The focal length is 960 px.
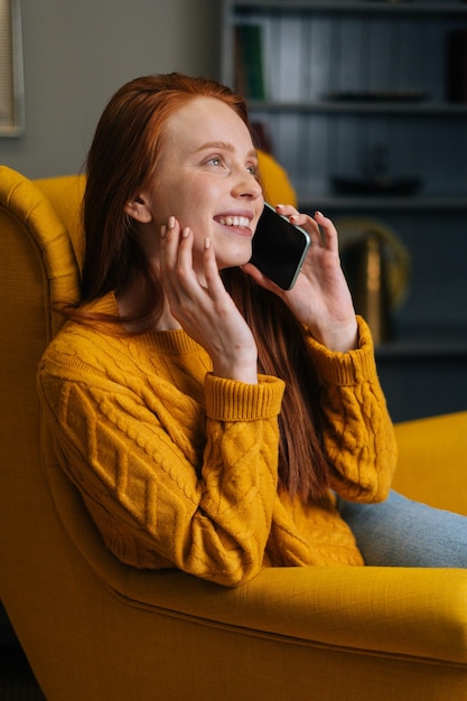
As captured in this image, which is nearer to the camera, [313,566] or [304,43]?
[313,566]

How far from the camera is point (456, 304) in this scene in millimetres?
3680

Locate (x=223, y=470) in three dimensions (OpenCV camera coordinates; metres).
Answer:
(-0.01, 0.15, 1.17)

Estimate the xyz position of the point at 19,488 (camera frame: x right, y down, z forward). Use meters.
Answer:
(-0.30, 0.20, 1.36)

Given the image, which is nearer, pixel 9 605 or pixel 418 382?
pixel 9 605

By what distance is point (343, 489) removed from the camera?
148 centimetres

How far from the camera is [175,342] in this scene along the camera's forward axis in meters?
1.32

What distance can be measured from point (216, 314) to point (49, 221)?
296mm

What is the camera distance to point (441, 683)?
1.12 metres

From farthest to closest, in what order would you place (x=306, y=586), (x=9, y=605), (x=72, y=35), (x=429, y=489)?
(x=72, y=35) → (x=429, y=489) → (x=9, y=605) → (x=306, y=586)

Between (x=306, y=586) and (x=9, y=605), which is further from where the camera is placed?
(x=9, y=605)

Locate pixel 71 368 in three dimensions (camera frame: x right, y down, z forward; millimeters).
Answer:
(-198, 23, 1171)

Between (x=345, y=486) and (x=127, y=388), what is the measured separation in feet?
1.44

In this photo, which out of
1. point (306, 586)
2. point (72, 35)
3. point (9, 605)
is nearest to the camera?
point (306, 586)

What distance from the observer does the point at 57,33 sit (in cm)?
320

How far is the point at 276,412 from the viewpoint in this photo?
1.21 m

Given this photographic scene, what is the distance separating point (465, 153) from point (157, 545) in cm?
276

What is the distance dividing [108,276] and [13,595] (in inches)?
19.3

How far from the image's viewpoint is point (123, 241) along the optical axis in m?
1.32

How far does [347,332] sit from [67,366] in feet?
1.54

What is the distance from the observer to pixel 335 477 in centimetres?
147

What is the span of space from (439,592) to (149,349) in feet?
1.59

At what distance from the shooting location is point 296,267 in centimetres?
141
